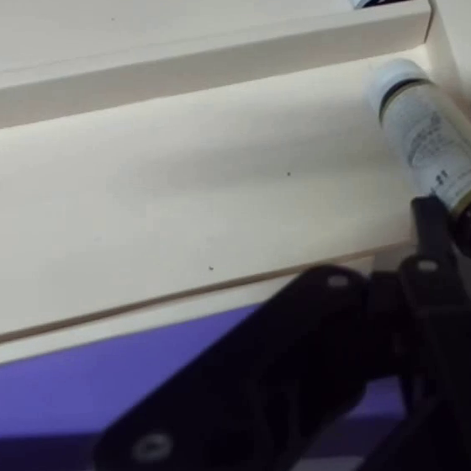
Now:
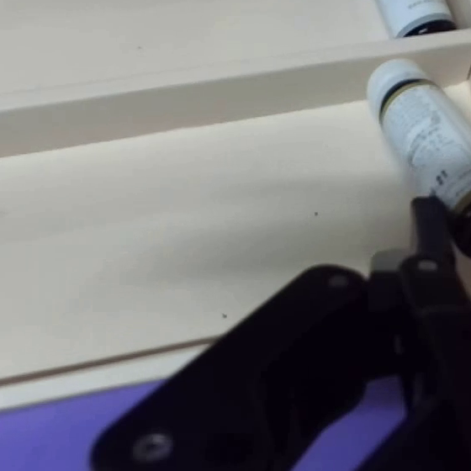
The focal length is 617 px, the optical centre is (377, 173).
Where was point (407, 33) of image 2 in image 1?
[367, 2]
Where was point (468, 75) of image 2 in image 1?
[424, 39]
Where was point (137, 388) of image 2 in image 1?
[138, 336]
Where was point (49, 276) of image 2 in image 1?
[47, 239]
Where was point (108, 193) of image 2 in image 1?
[95, 161]
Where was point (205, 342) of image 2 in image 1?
[195, 292]
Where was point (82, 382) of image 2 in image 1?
[89, 332]
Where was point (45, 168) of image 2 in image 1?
[34, 140]
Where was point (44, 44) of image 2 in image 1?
[19, 19]
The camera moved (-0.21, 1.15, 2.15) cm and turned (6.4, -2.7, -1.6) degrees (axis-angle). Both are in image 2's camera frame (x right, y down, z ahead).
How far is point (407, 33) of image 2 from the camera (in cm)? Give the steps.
Same point in image 1: (367, 2)
Lens distortion: small
Without the rotation = (367, 2) rotated by (-6.4, 2.7, 1.6) degrees = (400, 74)
Parallax in y = 74 − 33 = 41 px
Pixels from centre = 74 − 173 = -99 px
Depth = (focal length × move down − pixels from centre × move ahead) / parallax = (617 × 1.15 − (-99) × 2.15) / 41 = (709.55 − (-212.85)) / 41 = 922.4 / 41 = 22.5 cm
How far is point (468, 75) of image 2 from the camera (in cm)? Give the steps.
Same point in image 1: (424, 39)
Lens distortion: small
Without the rotation = (424, 39) rotated by (-6.4, 2.7, 1.6) degrees = (455, 111)
Parallax in y = 111 − 75 = 36 px
Pixels from centre = 111 − 173 = -62 px
Depth = (focal length × move down − pixels from centre × move ahead) / parallax = (617 × 1.15 − (-62) × 2.15) / 36 = (709.55 − (-133.3)) / 36 = 842.85 / 36 = 23.4 cm
